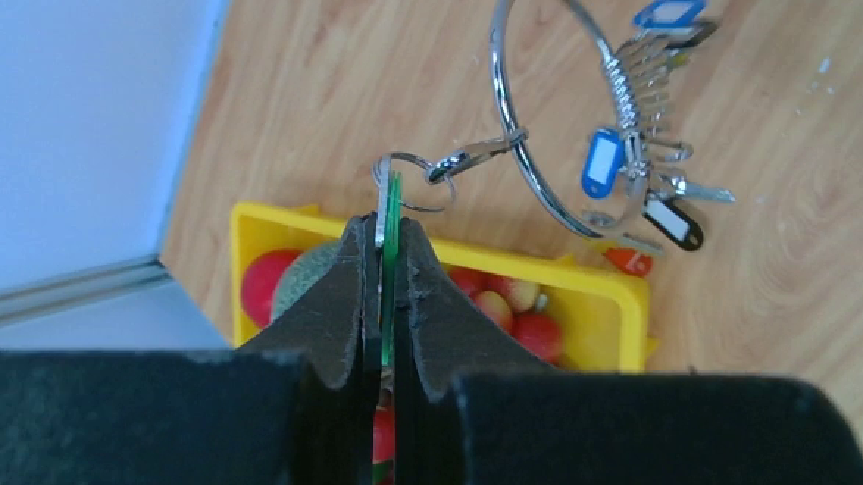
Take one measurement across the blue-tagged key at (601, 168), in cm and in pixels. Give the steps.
Real size ≈ 4.6 cm
Opposite edges: (594, 197), (612, 130)
Size in the image = √((612 − 594)² + (197 − 130)²) = 69 px
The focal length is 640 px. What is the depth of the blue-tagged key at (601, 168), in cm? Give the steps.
Distance = focal length × real size / size in the image = 640 × 4.6 / 69 = 42.7 cm
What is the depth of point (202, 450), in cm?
3.1
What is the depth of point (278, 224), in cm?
57.9
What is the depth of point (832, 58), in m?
0.333
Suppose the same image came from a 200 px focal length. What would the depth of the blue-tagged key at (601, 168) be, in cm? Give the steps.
Distance = focal length × real size / size in the image = 200 × 4.6 / 69 = 13.3 cm
